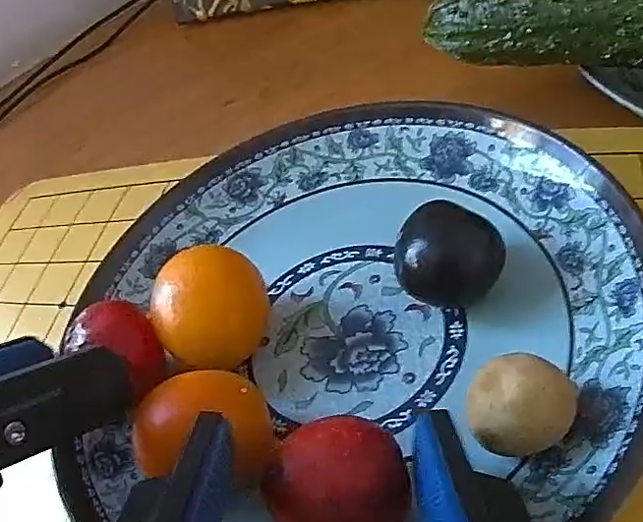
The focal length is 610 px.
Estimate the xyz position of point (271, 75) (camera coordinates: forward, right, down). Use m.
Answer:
(0.300, -0.026, -0.096)

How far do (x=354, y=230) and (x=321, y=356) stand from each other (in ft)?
0.153

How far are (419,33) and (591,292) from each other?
18.6cm

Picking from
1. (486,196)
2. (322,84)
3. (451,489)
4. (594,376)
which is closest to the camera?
(451,489)

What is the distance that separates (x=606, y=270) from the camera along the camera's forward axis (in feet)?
0.482

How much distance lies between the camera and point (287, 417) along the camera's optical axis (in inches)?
6.16

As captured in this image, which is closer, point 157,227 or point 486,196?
point 486,196

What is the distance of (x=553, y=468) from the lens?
12.1cm

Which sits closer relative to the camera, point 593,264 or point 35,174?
point 593,264

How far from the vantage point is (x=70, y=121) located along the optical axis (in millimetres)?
350

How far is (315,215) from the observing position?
204 mm

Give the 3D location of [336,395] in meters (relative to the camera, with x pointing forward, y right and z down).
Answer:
(0.156, 0.004, 0.035)

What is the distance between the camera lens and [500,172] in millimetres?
184

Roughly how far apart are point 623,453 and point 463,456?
0.039 m

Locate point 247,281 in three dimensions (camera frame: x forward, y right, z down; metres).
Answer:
(0.161, -0.020, 0.006)

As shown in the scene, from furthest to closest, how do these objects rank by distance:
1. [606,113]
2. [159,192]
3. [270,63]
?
[270,63]
[159,192]
[606,113]

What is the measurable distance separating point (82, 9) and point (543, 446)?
47.7cm

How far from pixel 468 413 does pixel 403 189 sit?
9.1 centimetres

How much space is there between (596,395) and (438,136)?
10.5 centimetres

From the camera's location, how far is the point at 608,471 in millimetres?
110

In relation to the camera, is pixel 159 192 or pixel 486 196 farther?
pixel 159 192

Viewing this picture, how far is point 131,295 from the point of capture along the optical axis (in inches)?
7.69

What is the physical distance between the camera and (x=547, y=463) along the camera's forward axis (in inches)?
4.85
